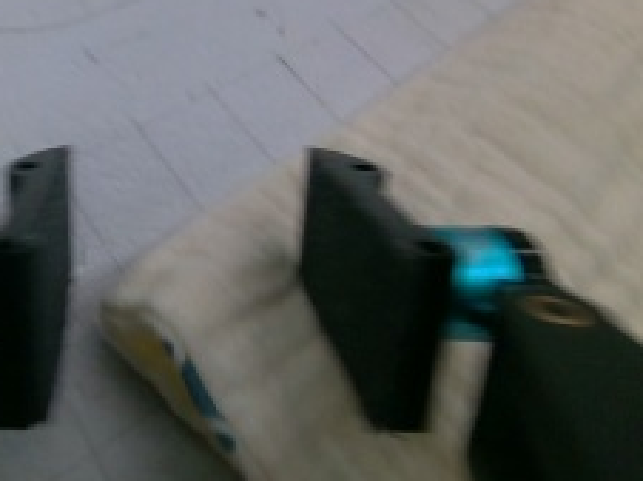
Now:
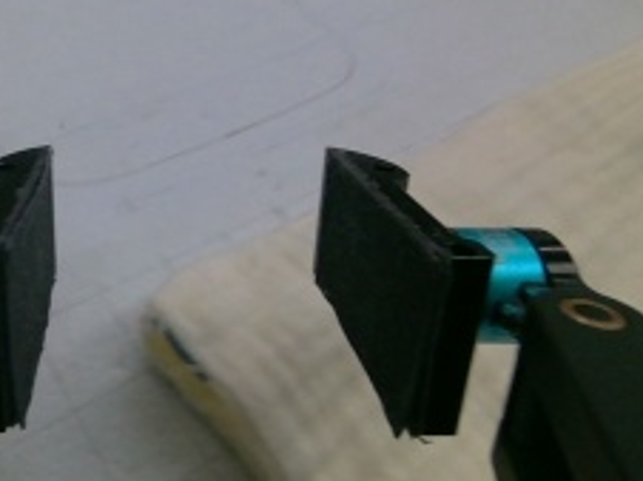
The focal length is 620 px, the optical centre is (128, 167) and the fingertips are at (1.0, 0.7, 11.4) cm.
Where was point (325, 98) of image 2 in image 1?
out of view
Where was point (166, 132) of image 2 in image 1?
out of view
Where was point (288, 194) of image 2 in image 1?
[295, 39]
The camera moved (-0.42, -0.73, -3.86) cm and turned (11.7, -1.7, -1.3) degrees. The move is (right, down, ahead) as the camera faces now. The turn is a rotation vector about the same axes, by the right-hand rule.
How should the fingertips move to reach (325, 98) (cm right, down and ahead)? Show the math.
Same point in image 1: out of view, so can't triangulate
Depth by eye ≈ 22.3 cm
Right of the camera = (x - centre x) × depth / focal length = (325 - 128) × 22.3 / 620 = 7.1 cm
Down from the camera = (y - centre y) × depth / focal length = (98 - 167) × 22.3 / 620 = -2.5 cm
From the fingertips = (right, down, depth) - fingertips = (7.1, -2.5, 22.3) - (1.0, 0.7, 11.4) = (6.1, -3.2, 10.9) cm
If I closed now, would that point be between the fingertips? no
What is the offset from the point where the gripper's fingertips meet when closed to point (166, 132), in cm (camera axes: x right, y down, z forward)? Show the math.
Same point in image 1: out of view, so can't triangulate
Depth by eye ≈ 20.4 cm
Right of the camera = (x - centre x) × depth / focal length = (166 - 128) × 20.4 / 620 = 1.3 cm
Down from the camera = (y - centre y) × depth / focal length = (132 - 167) × 20.4 / 620 = -1.2 cm
From the fingertips = (right, down, depth) - fingertips = (1.3, -1.2, 20.4) - (1.0, 0.7, 11.4) = (0.3, -1.9, 9.0) cm
If I closed now, would that point be between the fingertips? no
